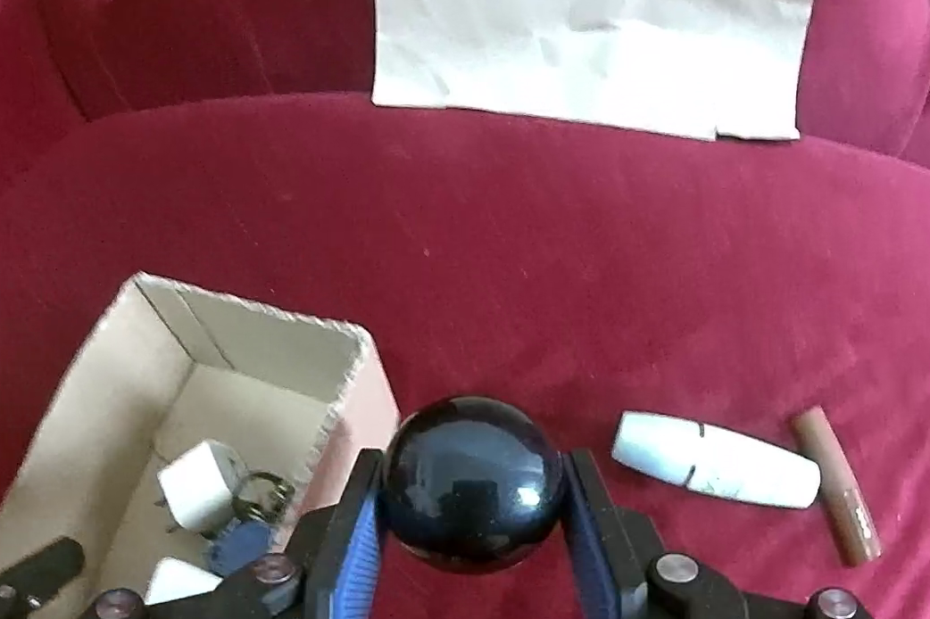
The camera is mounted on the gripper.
Question: Suppose the glossy black ball at [473, 493] stays put and the white tube at [714, 461] gets nudged toward it. Seen from the camera, does the white tube at [714, 461] slide right or left? Format: JSON
Answer: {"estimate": "left"}

Question: Suppose a cable pulls the glossy black ball at [473, 493] and the white tube at [714, 461] toward the lens at the same speed. Does the white tube at [714, 461] arrive first? Format: JSON
Answer: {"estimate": "no"}

Question: Suppose the robot is aiming for the glossy black ball at [473, 493] but is positioned above the brown stick at [836, 488] by mistake. To fix this, should it move left or right? Format: JSON
Answer: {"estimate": "left"}

